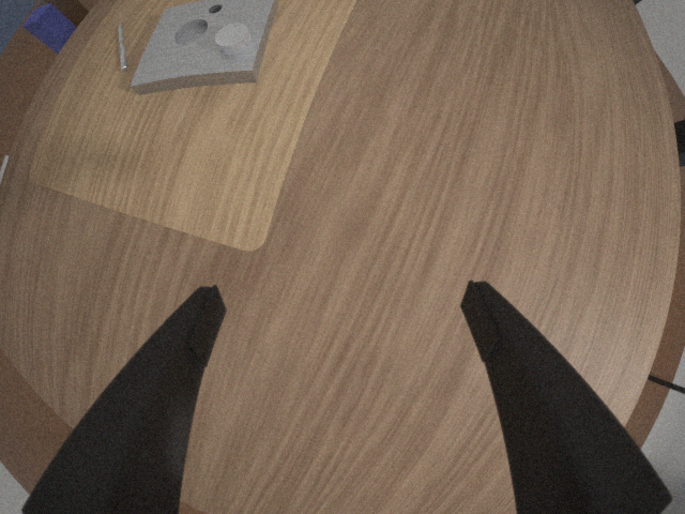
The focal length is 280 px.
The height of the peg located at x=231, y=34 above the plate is 0.5 in.
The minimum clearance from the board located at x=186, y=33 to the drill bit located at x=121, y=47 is 1.3 in.
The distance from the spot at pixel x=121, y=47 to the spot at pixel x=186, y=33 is 3.7 in.
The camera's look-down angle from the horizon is 86°.
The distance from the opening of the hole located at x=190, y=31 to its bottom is 0.4 in.
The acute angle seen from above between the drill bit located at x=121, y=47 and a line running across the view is 64°.
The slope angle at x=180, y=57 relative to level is 0°.
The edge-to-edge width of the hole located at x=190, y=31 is 1.4 in.
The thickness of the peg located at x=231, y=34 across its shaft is 1.1 in.
